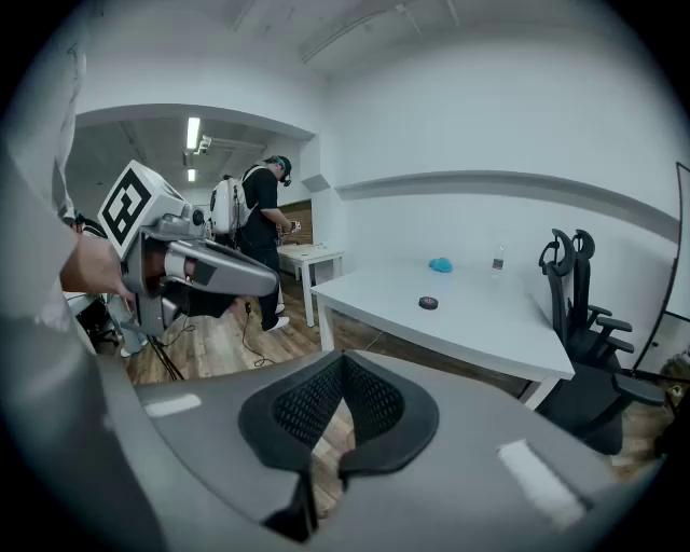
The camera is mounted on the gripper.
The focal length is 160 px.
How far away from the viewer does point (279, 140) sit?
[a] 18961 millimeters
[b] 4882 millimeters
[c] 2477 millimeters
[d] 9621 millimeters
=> c
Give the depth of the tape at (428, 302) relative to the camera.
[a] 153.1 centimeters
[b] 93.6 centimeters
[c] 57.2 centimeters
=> c
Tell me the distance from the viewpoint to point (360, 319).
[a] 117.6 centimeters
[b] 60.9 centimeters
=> b
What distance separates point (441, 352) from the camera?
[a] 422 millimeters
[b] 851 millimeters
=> a
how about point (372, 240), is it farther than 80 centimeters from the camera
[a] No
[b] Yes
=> b
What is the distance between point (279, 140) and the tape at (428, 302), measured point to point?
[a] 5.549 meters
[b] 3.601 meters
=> b
